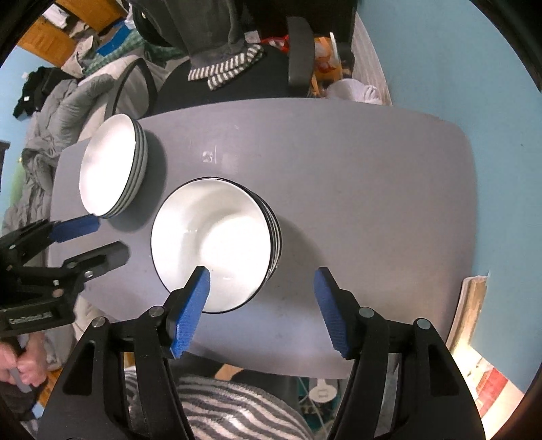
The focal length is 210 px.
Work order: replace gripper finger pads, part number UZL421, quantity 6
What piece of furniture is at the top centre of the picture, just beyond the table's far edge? A black chair
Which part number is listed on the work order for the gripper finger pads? UZL421
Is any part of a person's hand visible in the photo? Yes, part of a hand is visible.
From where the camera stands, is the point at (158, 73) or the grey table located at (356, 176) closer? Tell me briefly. Looks like the grey table located at (356, 176).
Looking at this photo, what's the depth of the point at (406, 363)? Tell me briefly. I'd say 2.0 inches.
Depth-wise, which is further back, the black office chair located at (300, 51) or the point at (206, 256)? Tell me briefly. The black office chair located at (300, 51), by depth.
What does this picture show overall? Black robotic grippers with blue-tipped fingers are positioned over a grey table holding two stacks of white dishes with dark rims.
